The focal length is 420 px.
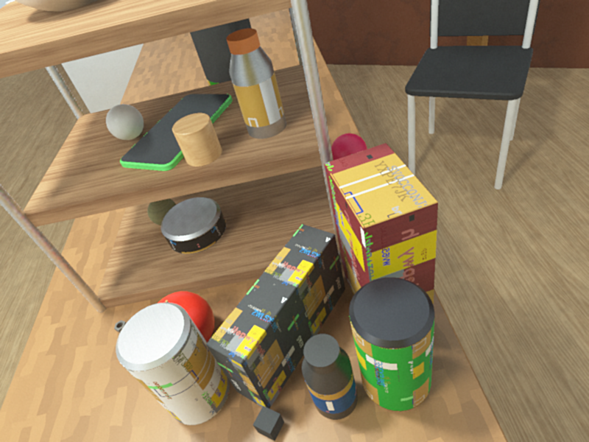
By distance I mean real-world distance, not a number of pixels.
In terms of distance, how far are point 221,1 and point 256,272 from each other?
1.030ft

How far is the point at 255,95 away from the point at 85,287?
1.047 feet

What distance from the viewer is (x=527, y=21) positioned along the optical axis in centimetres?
169.4

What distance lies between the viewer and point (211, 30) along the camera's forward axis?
568mm

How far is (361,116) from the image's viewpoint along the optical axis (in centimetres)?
249.8

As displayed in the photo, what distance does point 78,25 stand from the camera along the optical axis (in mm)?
346

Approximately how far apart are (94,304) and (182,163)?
0.769 ft

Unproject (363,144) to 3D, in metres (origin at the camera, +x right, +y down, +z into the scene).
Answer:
(0.104, -0.115, 0.631)

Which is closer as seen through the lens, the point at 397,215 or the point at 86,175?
the point at 397,215

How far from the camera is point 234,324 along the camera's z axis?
1.238 ft

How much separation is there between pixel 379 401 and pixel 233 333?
5.84 inches

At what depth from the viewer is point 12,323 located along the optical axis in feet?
6.04

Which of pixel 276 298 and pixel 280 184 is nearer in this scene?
pixel 276 298

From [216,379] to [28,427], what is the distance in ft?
0.75

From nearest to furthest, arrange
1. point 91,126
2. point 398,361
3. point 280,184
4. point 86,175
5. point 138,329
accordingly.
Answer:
point 398,361 < point 138,329 < point 86,175 < point 91,126 < point 280,184

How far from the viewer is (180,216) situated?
57.8cm

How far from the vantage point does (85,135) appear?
0.55 meters

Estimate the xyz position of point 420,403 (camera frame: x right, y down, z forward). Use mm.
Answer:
(115, 167, 384)

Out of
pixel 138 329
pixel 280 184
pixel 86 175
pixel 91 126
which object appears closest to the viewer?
pixel 138 329

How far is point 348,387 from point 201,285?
249 millimetres

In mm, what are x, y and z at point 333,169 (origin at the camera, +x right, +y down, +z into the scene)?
(37, -48, 389)

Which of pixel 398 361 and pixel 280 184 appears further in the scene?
pixel 280 184

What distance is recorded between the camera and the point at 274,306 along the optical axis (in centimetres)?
38.3
